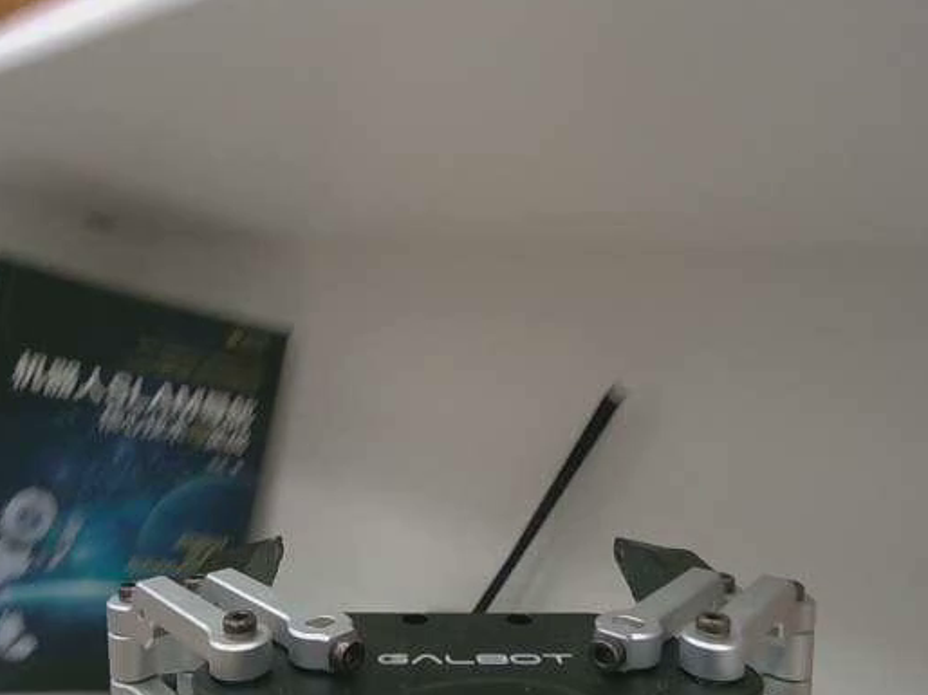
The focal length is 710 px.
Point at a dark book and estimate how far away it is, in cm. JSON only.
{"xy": [83, 495], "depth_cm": 43.5}
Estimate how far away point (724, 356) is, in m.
0.323
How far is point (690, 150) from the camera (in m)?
0.218
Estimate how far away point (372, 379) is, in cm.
44.9
